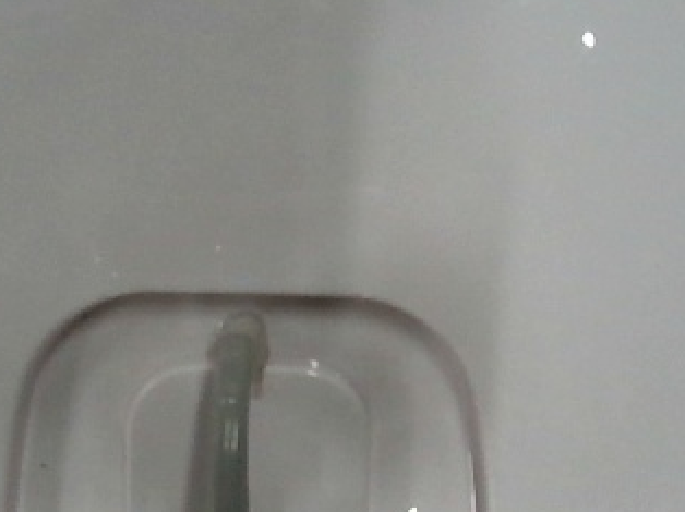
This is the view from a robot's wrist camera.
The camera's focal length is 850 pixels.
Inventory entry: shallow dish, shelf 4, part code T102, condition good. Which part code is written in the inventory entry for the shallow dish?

The part code in the entry is T102.

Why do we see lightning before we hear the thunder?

Light travels much faster than sound, so the flash reaches us first.

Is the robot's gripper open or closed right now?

Can't tell, no jaws clearly visible

Let me know the depth of point <232, 138>. Tell me briefly.

Point <232, 138> sits 6.2 inches from the camera.

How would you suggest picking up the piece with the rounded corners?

Hold it gently by its outer rim, since it looks smooth and could be slippery.

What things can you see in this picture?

I can see a pale, smooth surface, a shallow rounded-square shape like a tray or dish, and a slim grey-green bar or tube.

